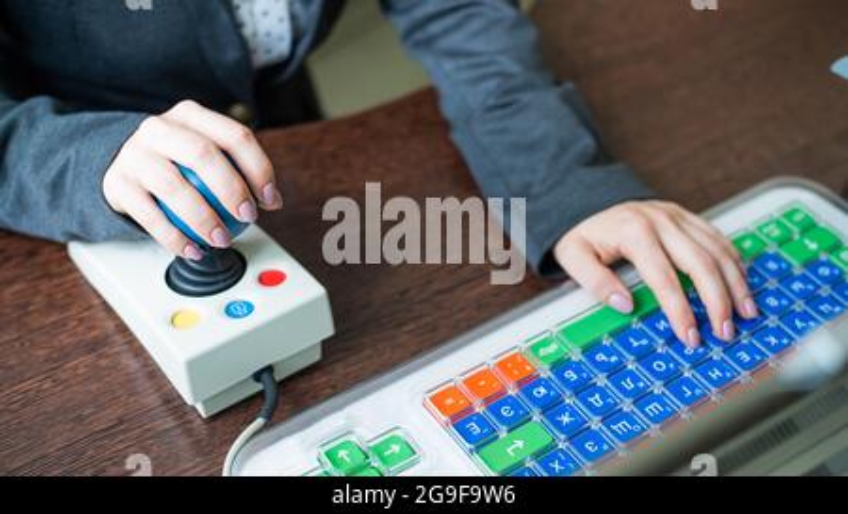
Q1. how far away is the white joystick base at <215, 321> from the camera in this shot
No need to be exact.
A1. 80 cm.

Q2. the depth at the green key at <517, 447>? No need to be exact.
A2. 78 cm.

Q3. Quick one: depth of the spot at <185, 275>? No need to be exact.
A3. 82 cm.

Q4. Measure the straight-line distance from the white joystick base at <215, 321> to the green key at <517, 447>. No need to be exact.
A4. 19 cm.

